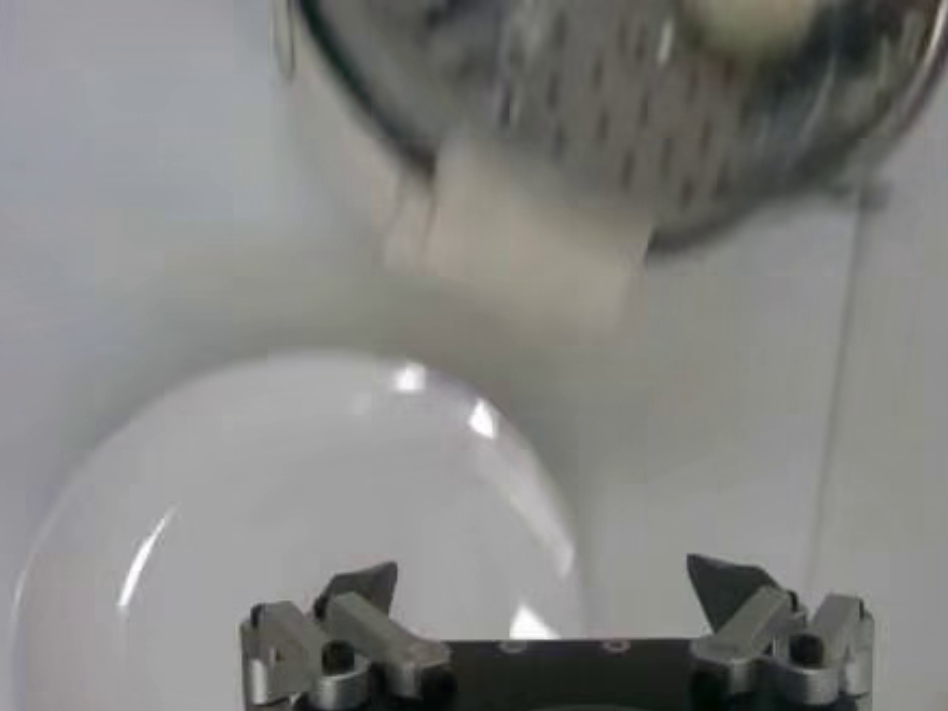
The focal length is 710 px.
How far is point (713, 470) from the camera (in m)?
0.51
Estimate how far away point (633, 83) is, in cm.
32.8
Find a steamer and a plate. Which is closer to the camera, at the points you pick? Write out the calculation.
Steamer: at (618, 89), depth ~ 32.6 cm
Plate: at (253, 541), depth ~ 40.6 cm
Comparison: 32.6 < 40.6
Closer to the camera: steamer
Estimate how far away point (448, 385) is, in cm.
42.1
